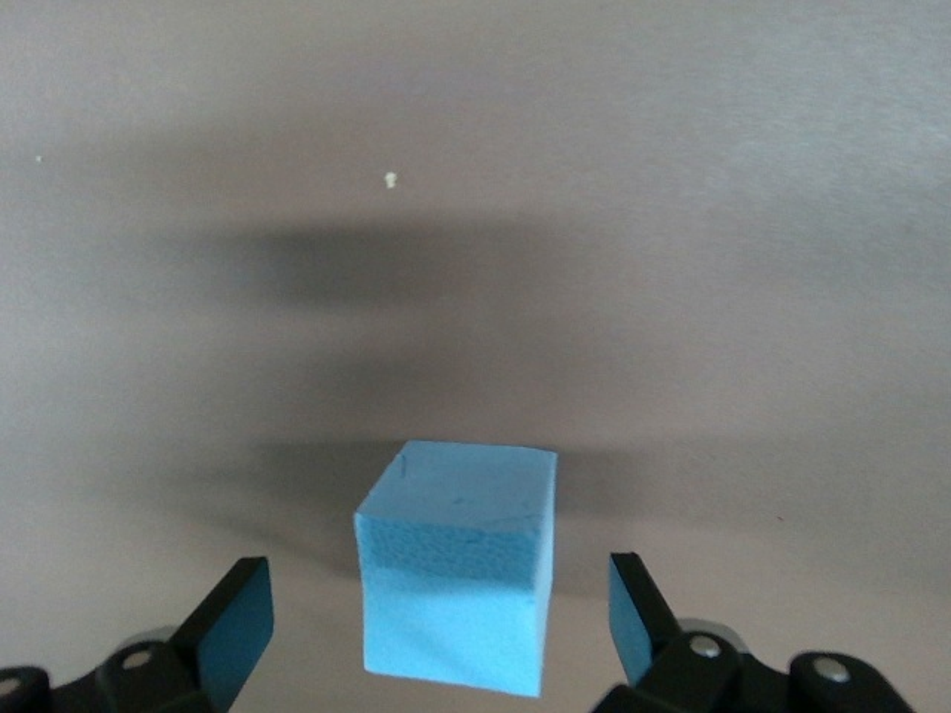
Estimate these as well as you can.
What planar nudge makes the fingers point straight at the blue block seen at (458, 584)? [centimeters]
Right: 0.5 cm, down: 0.6 cm

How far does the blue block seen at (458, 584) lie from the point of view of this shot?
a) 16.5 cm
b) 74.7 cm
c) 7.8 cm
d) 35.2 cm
a

